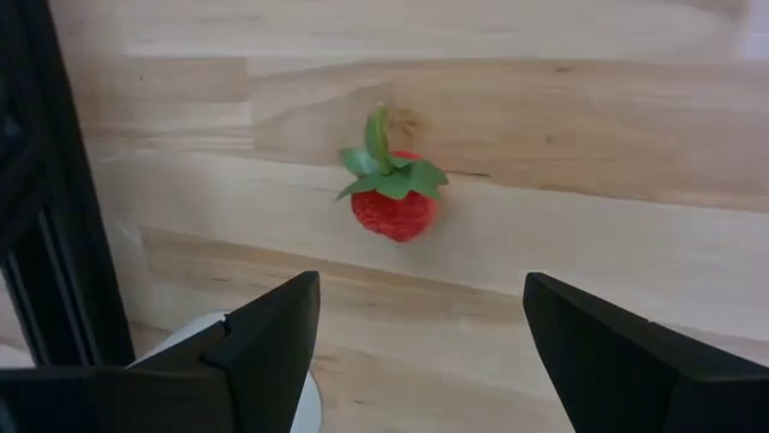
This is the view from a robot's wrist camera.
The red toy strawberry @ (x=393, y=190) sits 4.6 cm from the gripper's fingertips.
